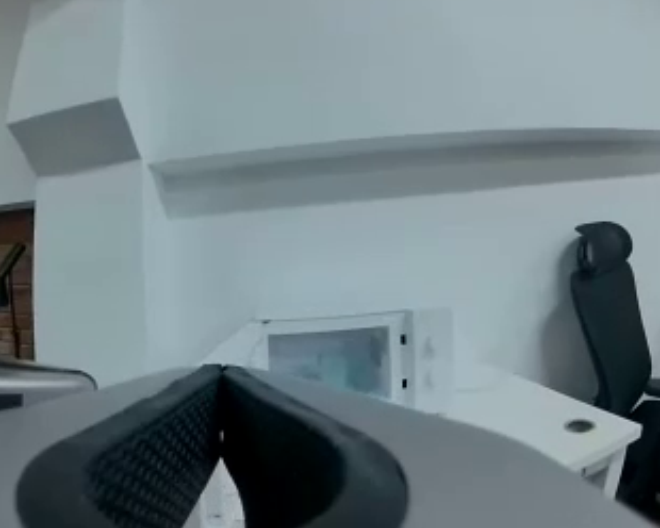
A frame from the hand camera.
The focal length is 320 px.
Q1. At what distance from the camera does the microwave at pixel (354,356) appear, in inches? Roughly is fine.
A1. 31in.

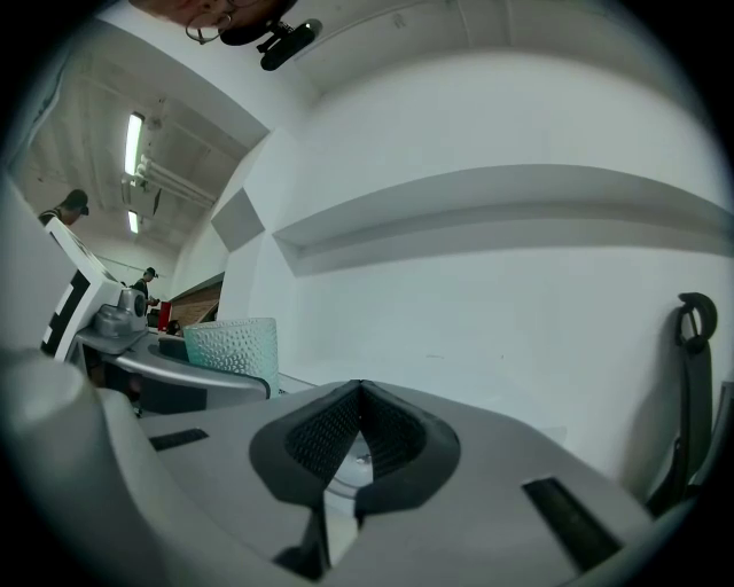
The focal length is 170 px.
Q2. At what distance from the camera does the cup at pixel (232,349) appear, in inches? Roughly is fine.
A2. 3in.

